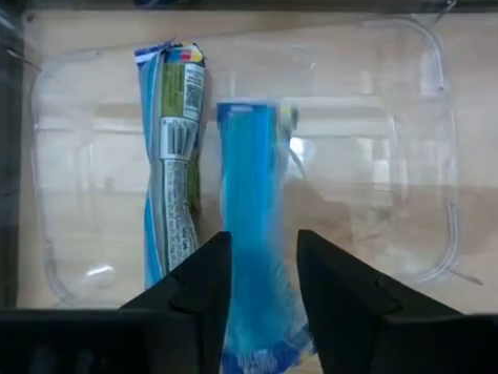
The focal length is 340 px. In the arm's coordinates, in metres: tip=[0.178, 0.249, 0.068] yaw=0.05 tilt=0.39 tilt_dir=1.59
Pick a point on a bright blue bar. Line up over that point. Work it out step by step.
Bright blue bar: at (254, 195)
Where the gripper would land: (263, 242)
Error right in the image ≈ -0.002 m
Error up in the image ≈ 0.016 m
Image right, in the arm's axes = (cos(yaw), sin(yaw)) = (cos(0.05), sin(0.05)) = (0.999, 0.050)
Image up, in the arm's axes = (-sin(yaw), cos(yaw)) = (-0.050, 0.999)
Move = error right × image right + error up × image up = -0.002 × (0.999, 0.050) + 0.016 × (-0.050, 0.999) = (-0.003, 0.016) m
Target = tip + move = (0.178, 0.249) + (-0.003, 0.016) = (0.175, 0.265) m
Length of the move = √((-0.003)² + 0.016²) = 0.016 m
Already lined up (within 0.02 m)? 0.016 < 0.02, so yes
